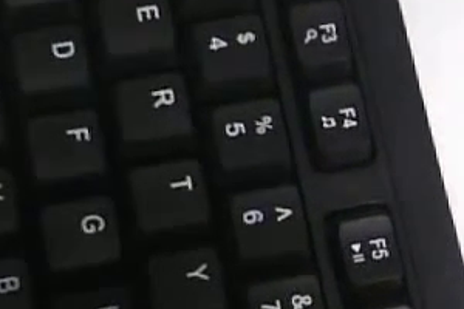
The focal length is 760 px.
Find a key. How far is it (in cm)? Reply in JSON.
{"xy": [186, 280], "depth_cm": 15.3}
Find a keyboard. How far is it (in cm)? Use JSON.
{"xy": [84, 179], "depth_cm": 15.7}
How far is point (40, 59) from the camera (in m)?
0.160
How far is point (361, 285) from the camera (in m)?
0.153
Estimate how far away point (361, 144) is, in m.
0.159
